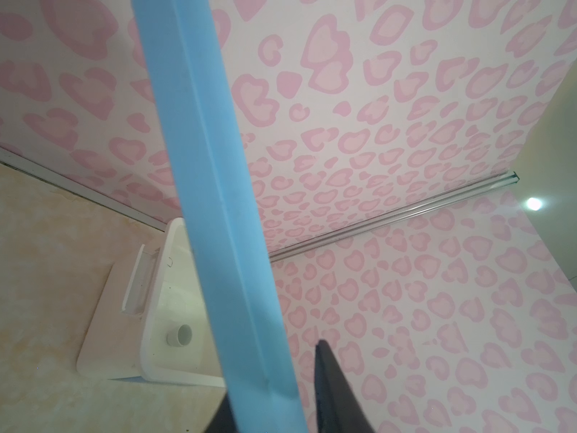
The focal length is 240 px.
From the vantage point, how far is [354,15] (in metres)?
0.34

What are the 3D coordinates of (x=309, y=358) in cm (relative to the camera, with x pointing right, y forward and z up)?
(7.0, 82.6, -45.1)

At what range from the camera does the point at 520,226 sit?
0.73 m

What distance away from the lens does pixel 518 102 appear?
539mm

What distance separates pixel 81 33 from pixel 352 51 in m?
0.36

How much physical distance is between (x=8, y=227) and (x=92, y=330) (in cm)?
18.3

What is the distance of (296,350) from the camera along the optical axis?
2.790ft

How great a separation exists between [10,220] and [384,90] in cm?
63.2

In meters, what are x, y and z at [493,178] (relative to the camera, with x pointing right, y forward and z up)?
(0.654, 0.775, 0.113)

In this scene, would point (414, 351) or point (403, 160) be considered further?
point (414, 351)

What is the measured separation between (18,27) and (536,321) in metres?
1.14

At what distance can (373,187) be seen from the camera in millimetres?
716

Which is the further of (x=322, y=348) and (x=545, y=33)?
(x=545, y=33)

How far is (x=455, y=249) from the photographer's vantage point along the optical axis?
0.77 m

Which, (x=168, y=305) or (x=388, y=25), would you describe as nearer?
(x=388, y=25)

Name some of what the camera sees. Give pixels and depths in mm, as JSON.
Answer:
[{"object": "small white cup", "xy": [179, 335], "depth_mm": 522}]

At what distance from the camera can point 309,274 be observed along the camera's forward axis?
0.92m

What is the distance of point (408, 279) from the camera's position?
0.79 meters
